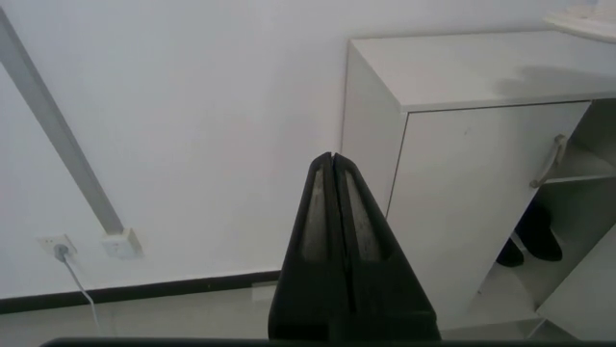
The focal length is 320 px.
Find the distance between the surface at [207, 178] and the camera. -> approx. 68.4 centimeters
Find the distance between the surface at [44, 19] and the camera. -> approx. 46.8 centimeters
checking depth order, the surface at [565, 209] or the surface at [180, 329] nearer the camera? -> the surface at [565, 209]
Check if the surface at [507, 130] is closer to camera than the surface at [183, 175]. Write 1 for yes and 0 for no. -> 1
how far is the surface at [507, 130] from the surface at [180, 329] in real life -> approx. 90.6 centimeters
